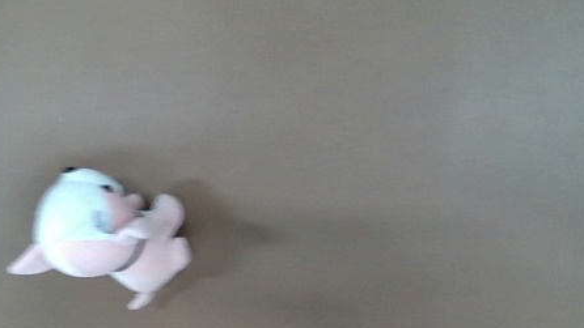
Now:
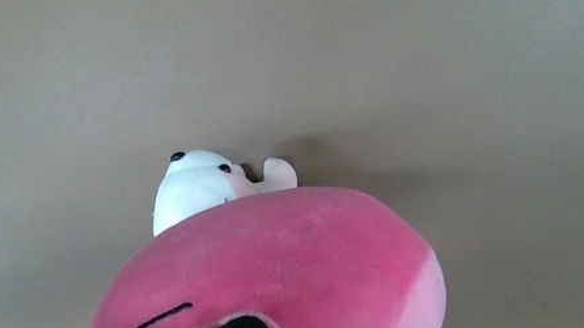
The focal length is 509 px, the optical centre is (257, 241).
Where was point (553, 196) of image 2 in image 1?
[381, 271]
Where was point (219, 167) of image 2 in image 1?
[102, 186]
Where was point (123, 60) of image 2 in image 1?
[64, 87]
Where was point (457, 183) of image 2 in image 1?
[310, 245]
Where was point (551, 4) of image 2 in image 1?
[394, 115]
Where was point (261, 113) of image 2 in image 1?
[165, 154]
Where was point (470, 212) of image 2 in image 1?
[317, 272]
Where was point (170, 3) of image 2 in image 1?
[111, 49]
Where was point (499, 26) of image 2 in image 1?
[355, 124]
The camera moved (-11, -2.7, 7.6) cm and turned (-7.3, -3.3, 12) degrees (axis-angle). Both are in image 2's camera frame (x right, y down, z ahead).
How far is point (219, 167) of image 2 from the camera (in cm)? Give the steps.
Match in image 1: (102, 186)
Lens distortion: small
With the camera's turn undone = (102, 186) rotated by (7.3, 3.3, -12) degrees = (116, 152)
Shift in x = 116 - 219 = -103 px
Pixels from centre = 116 - 257 = -141 px
Depth = (focal length · move right - pixels from centre · move ahead) / shift = (509 · (-11) - (-141) · 7.6) / (-103) = (-5599 - (-1071.6)) / (-103) = -4527.4 / (-103) = 44.0 cm
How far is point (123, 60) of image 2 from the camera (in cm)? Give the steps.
Match in image 1: (64, 87)
Lens distortion: small
With the camera's turn undone = (64, 87) rotated by (7.3, 3.3, -12) degrees = (54, 60)
Shift in x = 54 - 123 = -69 px
Pixels from centre = 54 - 257 = -203 px
Depth = (focal length · move right - pixels from centre · move ahead) / shift = (509 · (-11) - (-203) · 7.6) / (-69) = (-5599 - (-1542.8)) / (-69) = -4056.2 / (-69) = 58.8 cm
